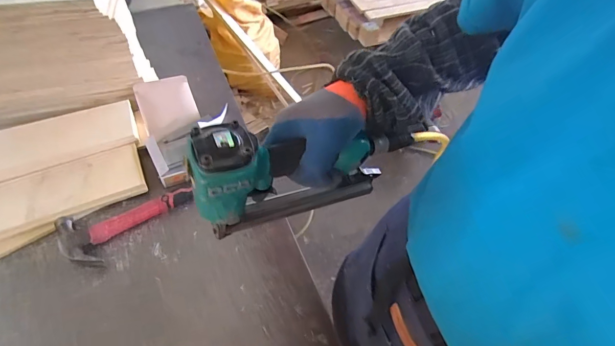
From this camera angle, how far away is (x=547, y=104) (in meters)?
0.234

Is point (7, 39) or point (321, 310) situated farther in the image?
point (7, 39)

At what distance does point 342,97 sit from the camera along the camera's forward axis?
37.5 centimetres

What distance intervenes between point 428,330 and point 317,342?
0.232 meters

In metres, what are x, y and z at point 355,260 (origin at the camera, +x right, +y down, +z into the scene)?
(0.083, 0.152, 0.634)

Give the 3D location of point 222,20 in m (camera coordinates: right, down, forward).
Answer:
(-0.376, -0.675, 1.587)

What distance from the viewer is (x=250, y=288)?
58.5 centimetres

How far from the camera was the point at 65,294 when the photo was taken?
0.559 meters

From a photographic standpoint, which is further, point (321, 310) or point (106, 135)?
point (106, 135)

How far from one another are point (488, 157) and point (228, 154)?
8.22 inches

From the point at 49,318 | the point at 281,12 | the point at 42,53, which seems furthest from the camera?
the point at 281,12

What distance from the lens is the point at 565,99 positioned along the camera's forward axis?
223 millimetres

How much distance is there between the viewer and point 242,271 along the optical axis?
0.601 m

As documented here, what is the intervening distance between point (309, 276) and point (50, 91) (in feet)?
2.167

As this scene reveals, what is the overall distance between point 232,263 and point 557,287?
482 millimetres

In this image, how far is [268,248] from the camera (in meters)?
0.626

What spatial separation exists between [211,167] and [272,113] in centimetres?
167.9

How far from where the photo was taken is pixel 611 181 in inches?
7.54

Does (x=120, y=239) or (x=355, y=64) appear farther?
(x=120, y=239)

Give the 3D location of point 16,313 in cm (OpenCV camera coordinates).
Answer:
(-44.4, 21.3, 53.7)

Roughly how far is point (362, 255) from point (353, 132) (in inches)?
11.59

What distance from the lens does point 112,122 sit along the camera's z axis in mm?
727

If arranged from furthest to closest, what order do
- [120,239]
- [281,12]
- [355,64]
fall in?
[281,12] → [120,239] → [355,64]
